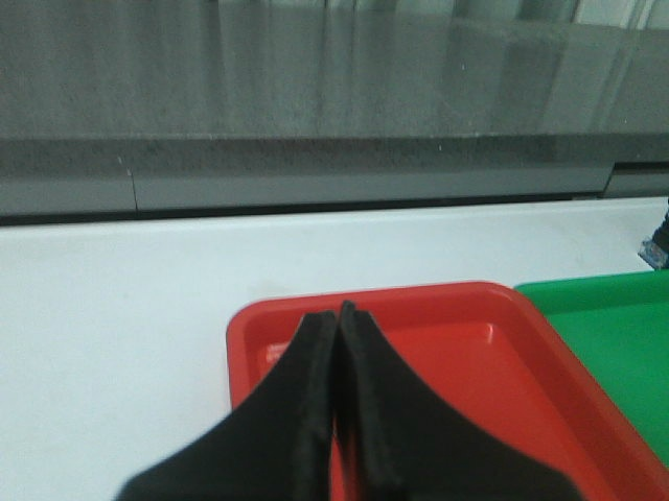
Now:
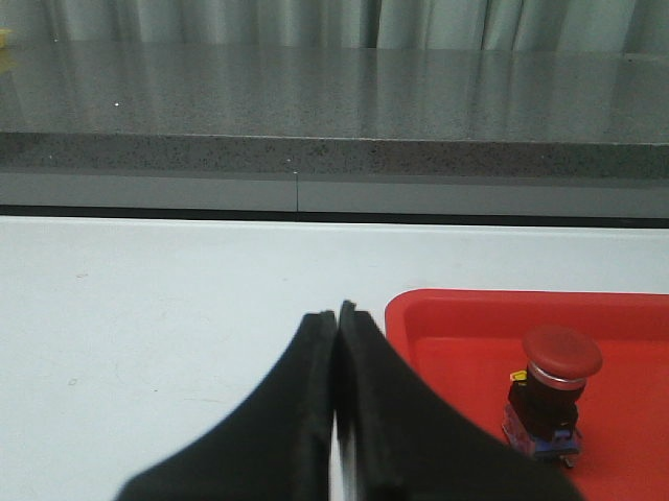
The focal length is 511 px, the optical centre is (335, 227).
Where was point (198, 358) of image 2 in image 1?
[32, 397]
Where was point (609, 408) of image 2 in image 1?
hidden
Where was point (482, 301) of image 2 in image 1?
[314, 304]
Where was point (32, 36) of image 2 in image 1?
out of view
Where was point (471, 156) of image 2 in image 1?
[308, 151]
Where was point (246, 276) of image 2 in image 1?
[81, 292]
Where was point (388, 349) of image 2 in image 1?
on the gripper
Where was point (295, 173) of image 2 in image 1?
[129, 172]
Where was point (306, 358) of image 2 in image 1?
on the gripper
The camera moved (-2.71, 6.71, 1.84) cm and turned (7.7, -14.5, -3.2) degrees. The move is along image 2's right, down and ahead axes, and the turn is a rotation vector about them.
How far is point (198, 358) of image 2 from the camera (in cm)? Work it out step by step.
In image 1: (32, 397)
Lens distortion: small
Without the rotation = (32, 397) rotated by (-7.7, 14.5, 3.2) degrees = (167, 440)
Parallax in y = 440 - 358 = 82 px
Pixels from centre = 440 - 227 = 213 px
Depth = (focal length · move down - pixels from centre · move ahead) / parallax = (511 · 6.71 - 213 · 1.84) / 82 = (3428.81 - 391.92) / 82 = 3036.89 / 82 = 37.0 cm
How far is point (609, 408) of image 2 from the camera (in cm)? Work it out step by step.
In image 1: hidden, so can't triangulate
Estimated depth ≈ 33.1 cm
